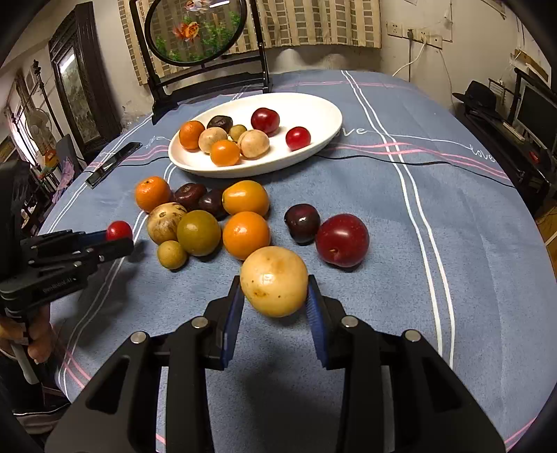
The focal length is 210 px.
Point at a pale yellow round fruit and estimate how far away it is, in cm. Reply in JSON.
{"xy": [273, 274], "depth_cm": 9.8}
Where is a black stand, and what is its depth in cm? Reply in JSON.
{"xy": [165, 102], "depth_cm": 52.2}
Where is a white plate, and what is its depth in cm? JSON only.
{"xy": [316, 114], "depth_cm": 30.0}
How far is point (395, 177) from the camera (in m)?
0.202
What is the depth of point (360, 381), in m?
0.047
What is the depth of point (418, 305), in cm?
12.1
